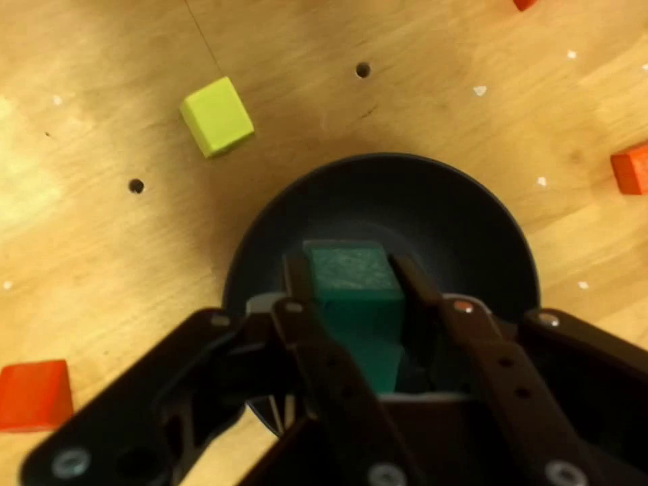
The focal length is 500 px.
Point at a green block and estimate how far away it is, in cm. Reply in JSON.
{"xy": [218, 120], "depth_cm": 27.8}
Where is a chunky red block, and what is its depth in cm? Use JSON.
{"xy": [29, 407], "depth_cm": 29.1}
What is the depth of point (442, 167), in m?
0.252
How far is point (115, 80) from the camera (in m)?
0.301
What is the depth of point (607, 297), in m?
0.335
